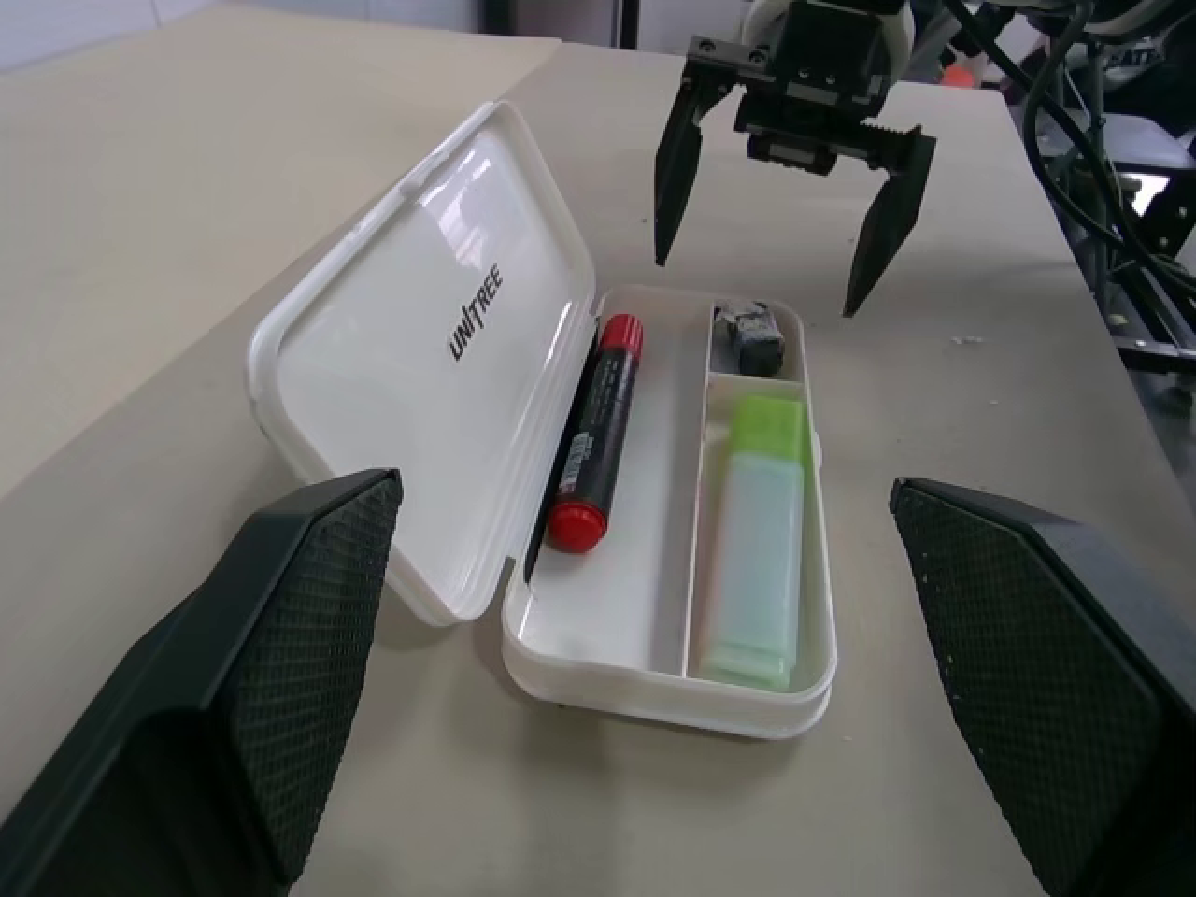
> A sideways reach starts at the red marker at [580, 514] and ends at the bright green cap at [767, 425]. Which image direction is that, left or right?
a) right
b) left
a)
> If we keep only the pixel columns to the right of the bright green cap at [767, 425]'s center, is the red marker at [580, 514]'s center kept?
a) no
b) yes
a)
